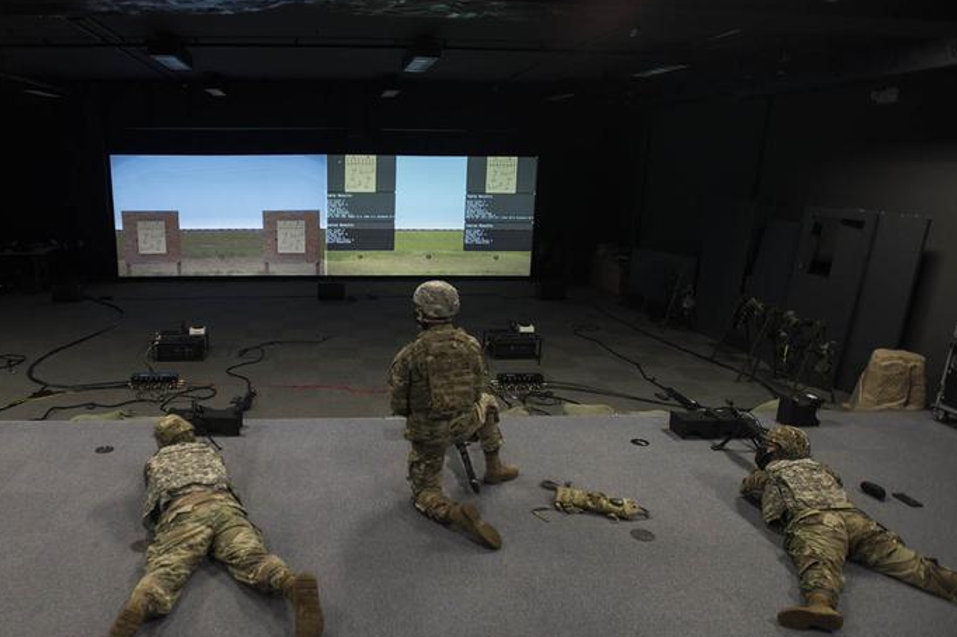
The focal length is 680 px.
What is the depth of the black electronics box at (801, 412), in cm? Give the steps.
Opposite edges: (776, 410), (819, 410)
Physical span ≈ 31.3 cm
Span in pixels = 819 − 776 = 43 px
Depth = focal length × physical span ÷ span in pixels = 680 × 31.3 ÷ 43 = 495.0 cm
